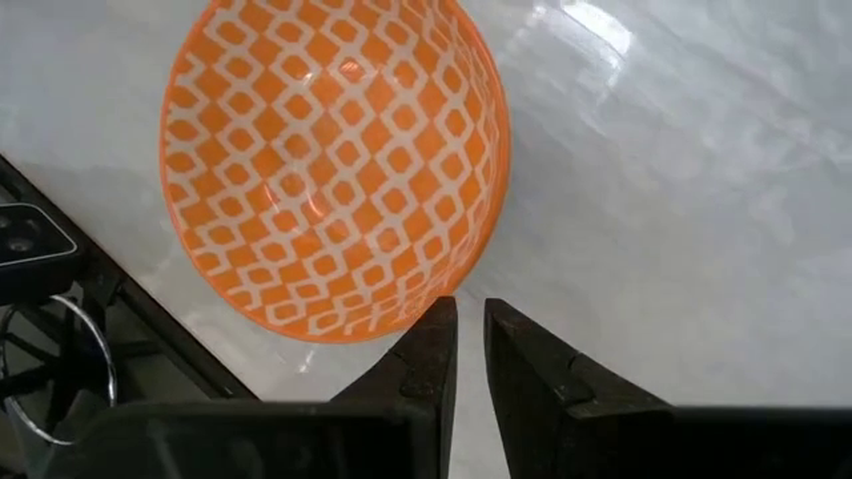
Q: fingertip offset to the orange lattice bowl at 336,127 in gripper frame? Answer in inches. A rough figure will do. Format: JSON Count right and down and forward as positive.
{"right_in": -2, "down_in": -1, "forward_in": 4}
